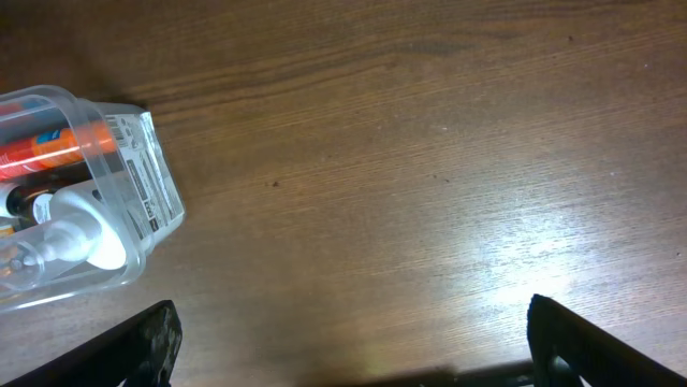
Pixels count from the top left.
How far does the arm still need to advance before the fingertips are even with the label near (130, 125)?
7.4 in
How far does the arm still need to advance before the fingertips are even with the container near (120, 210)?
4.8 in
How far does the arm still need to advance before the fingertips are even with the orange bottle?
6.8 in
how much left or right till im lined up with the orange bottle
8.6 in to the left
